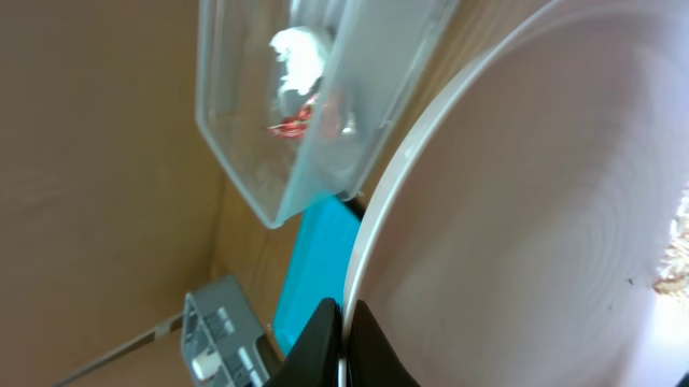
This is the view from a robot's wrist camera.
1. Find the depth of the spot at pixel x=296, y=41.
345 mm
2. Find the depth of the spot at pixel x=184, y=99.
508 mm
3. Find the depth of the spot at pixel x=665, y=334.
154 mm
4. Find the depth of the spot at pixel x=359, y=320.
79 mm
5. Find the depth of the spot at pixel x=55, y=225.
523 mm
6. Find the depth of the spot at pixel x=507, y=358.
141 mm
